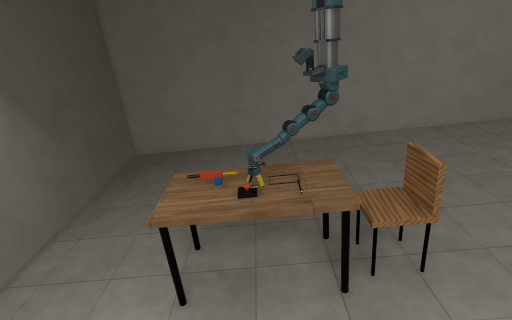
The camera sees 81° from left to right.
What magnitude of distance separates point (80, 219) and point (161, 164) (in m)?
1.538

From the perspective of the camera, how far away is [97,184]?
3.967 m

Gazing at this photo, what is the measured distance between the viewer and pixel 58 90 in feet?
11.083

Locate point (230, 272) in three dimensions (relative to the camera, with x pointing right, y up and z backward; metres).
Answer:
(-0.204, -0.900, -2.390)

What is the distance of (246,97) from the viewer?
4876 millimetres

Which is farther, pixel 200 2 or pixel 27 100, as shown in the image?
pixel 200 2

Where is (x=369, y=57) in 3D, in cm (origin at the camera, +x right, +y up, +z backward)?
(176.6, 159.4, -464.4)

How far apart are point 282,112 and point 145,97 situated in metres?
2.258

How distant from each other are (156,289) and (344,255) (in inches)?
56.72

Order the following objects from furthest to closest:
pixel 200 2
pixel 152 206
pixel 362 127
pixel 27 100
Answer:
pixel 362 127 → pixel 200 2 → pixel 152 206 → pixel 27 100

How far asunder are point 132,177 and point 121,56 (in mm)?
1899

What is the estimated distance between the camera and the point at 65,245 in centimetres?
296.5

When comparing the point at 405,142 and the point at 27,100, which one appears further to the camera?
the point at 405,142

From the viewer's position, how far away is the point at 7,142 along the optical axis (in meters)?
2.644

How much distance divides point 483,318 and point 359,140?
3259 mm

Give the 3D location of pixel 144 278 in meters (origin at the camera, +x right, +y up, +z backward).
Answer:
(-0.906, -0.963, -2.427)

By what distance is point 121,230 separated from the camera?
122.39 inches

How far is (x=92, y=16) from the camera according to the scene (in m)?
4.244

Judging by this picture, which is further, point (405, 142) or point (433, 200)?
point (405, 142)

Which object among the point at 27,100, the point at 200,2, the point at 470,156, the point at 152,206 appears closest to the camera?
the point at 27,100

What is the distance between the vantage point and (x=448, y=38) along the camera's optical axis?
4543 mm

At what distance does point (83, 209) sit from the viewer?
361.6 cm

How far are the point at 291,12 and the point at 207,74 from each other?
5.135ft
